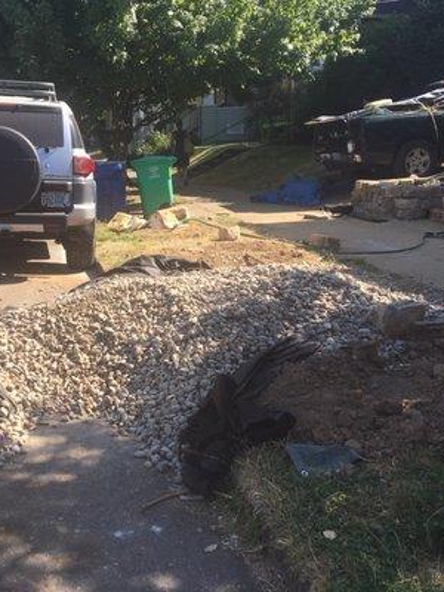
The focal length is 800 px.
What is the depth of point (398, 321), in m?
5.582
